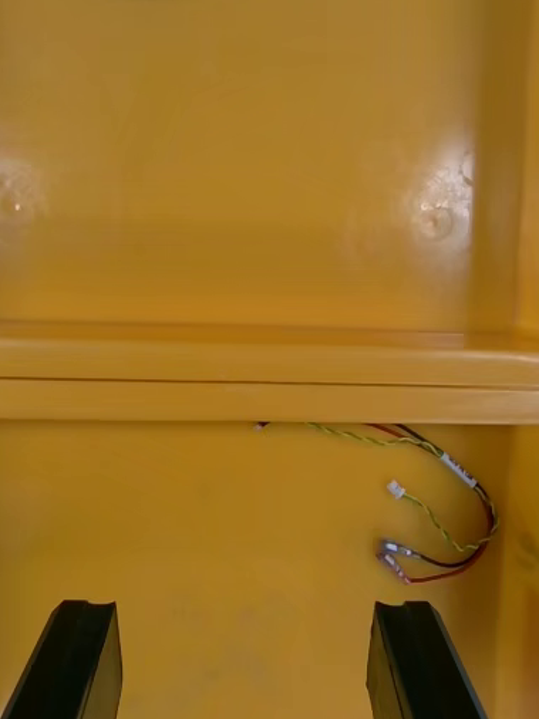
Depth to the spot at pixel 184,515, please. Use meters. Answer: 0.287 m
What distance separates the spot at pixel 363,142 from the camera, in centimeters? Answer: 28.0 cm
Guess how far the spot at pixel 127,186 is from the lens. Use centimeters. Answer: 26.7 cm
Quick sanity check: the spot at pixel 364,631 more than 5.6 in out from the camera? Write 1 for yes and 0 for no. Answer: 1
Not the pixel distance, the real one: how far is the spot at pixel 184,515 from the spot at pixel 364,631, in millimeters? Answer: 117 mm
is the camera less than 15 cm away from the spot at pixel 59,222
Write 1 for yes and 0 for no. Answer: 0
